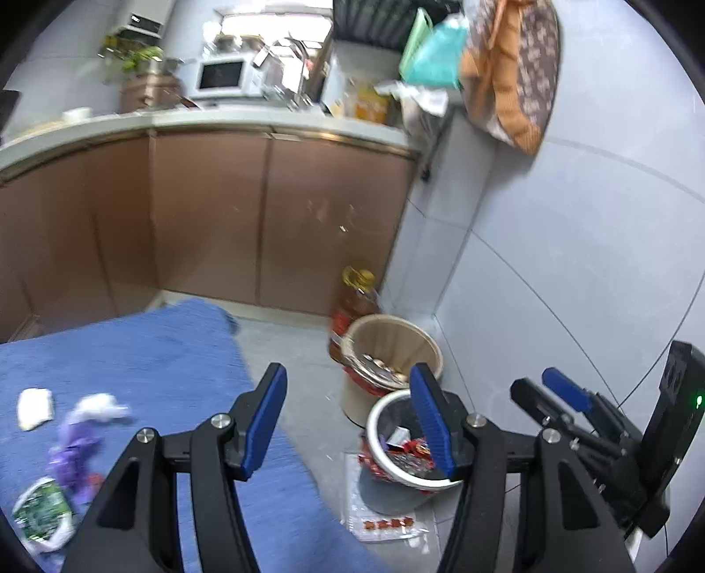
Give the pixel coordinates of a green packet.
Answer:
[42,518]

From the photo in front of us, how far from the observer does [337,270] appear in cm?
93.6

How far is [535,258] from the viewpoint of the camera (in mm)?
426

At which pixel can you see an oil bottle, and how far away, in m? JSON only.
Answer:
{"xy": [357, 295], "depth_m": 0.891}

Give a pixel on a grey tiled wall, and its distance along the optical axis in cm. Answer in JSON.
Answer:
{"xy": [573, 264], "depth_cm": 33.1}

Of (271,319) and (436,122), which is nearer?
(436,122)

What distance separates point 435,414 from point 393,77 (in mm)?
1394

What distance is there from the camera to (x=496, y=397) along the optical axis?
48.0cm

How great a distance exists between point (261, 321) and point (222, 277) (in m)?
0.251

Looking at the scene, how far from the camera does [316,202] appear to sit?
798 mm

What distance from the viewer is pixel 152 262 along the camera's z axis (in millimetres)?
834

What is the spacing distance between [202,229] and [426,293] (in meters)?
0.775

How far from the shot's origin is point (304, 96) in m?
0.963

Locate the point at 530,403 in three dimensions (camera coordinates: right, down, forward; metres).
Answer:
(0.119, 0.070, 0.139)

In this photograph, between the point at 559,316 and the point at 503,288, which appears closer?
the point at 559,316

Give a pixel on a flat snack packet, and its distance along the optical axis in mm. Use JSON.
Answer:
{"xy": [383, 524], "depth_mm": 475}

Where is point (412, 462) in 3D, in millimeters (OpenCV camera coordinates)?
(145, 380, 522)

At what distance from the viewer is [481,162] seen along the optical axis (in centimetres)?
56.8

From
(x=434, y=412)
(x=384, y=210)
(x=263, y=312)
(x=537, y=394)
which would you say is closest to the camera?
(x=434, y=412)

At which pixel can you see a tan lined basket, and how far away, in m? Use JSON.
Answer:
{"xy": [391, 347], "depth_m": 0.853}

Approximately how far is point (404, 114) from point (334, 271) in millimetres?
565

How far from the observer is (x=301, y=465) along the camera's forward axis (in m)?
0.244

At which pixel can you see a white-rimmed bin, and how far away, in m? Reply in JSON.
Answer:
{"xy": [378, 412], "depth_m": 0.497}
